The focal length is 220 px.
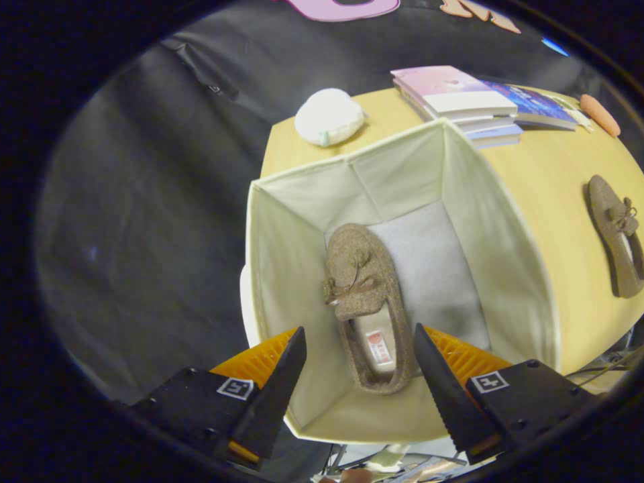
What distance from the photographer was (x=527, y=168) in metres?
0.228

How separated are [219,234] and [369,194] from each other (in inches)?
16.96

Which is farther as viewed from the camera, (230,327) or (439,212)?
(230,327)

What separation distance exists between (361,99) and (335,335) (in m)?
0.590

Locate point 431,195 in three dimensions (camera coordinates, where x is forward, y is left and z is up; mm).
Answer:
(250, -137, 69)

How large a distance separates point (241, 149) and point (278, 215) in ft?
1.638

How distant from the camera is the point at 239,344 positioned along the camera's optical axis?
0.491 meters

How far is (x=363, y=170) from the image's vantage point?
0.195m

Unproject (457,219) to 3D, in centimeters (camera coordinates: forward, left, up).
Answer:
(22.3, -15.7, 3.2)

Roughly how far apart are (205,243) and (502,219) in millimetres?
556

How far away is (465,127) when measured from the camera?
252 millimetres

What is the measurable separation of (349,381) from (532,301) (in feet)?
0.774

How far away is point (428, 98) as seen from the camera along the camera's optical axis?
250mm

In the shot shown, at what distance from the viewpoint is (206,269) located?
47.6 cm

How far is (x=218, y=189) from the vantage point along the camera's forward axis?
536 mm

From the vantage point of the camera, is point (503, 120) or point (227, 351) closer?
point (503, 120)

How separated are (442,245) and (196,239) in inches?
19.88

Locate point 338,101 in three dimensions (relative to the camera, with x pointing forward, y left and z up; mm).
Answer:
(342, -17, 309)

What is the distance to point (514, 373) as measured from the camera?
0.046 meters

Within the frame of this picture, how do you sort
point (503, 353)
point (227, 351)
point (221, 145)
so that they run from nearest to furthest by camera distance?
point (503, 353)
point (227, 351)
point (221, 145)

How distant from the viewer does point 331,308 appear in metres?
0.261

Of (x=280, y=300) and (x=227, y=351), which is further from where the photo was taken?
(x=227, y=351)

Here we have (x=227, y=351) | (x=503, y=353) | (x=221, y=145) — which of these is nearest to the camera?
(x=503, y=353)
